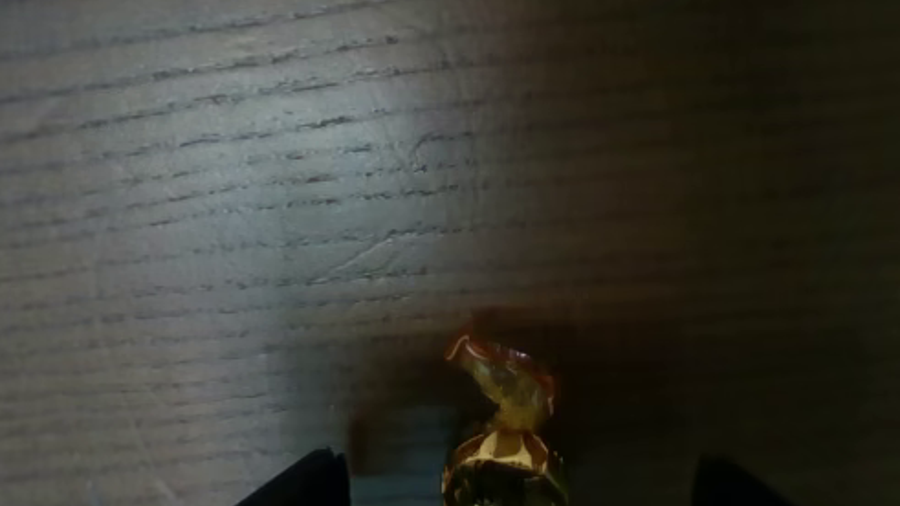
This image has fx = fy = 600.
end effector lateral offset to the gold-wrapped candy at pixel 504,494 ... 4 millimetres to the left.
